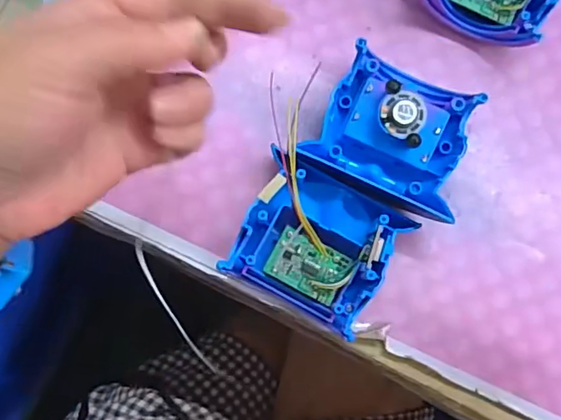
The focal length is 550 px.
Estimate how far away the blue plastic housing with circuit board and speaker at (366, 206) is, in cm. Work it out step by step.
Edges: (409, 76), (301, 311)
Actual size ≈ 15.1 cm
Size in pixels = √((409 − 301)² + (311 − 76)²) = 259 px
Depth = focal length × actual size ÷ size in pixels = 550 × 15.1 ÷ 259 = 32.1 cm
